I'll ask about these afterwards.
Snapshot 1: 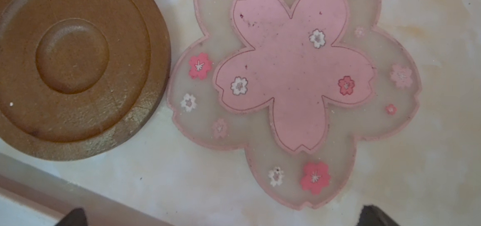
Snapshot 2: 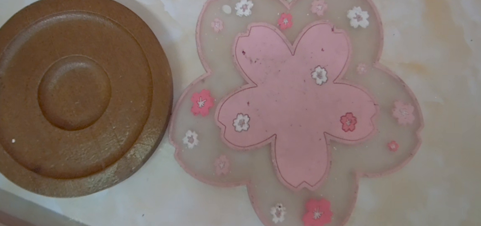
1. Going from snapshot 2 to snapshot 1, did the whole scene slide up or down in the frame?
up
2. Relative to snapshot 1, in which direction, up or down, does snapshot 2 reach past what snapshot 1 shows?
up
